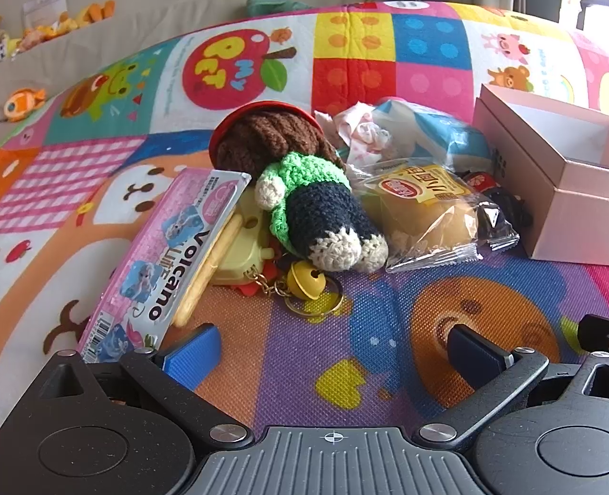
1. what is distance between the surface at (x=467, y=229) and the surface at (x=593, y=327)
In cm, please.
~8.4 cm
2. how far the surface at (x=278, y=243) from the surface at (x=490, y=329)
In cm, please.
~11.2 cm
3. Estimate depth: the surface at (x=593, y=327). In cm, please.
~12.3 cm
4. Tell me the distance from the camera to the surface at (x=514, y=414). In cm, please.
~5.9 cm
5. How much farther away does the surface at (x=474, y=77) sit than the surface at (x=490, y=329)? In cm, please.
~21.3 cm
6. Is the surface at (x=149, y=222) in excess of 20 cm from the lens?
no
